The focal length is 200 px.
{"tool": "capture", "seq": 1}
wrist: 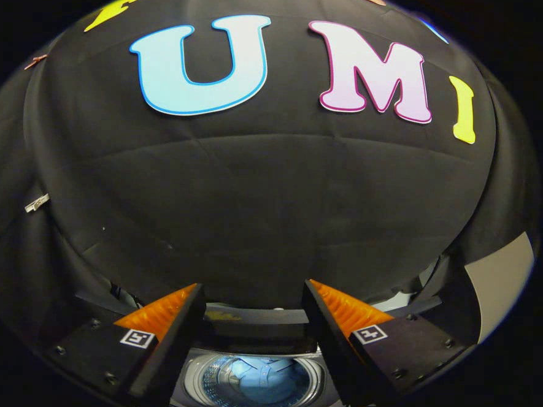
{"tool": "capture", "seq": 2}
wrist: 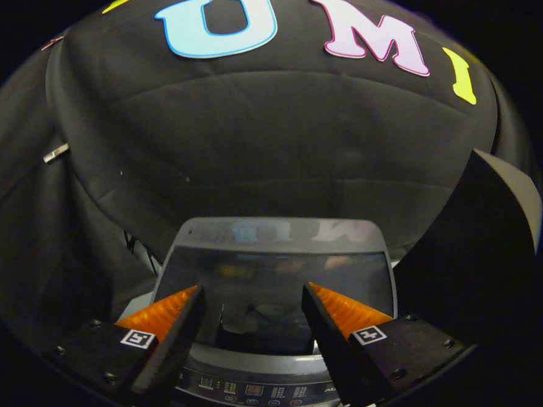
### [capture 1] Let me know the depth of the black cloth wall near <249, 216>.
About 521 millimeters

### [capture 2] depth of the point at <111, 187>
About 573 millimeters

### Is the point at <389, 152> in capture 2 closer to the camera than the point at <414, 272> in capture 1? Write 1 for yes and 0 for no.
1

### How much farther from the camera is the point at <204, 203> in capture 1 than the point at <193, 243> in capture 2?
181 millimeters

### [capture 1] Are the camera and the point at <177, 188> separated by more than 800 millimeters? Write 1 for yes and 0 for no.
0

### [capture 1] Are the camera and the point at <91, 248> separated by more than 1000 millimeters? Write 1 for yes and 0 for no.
0

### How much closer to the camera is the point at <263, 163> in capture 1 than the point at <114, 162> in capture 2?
71 millimeters

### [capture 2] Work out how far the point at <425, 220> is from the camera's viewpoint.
About 750 millimeters

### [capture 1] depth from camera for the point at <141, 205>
About 475 millimeters

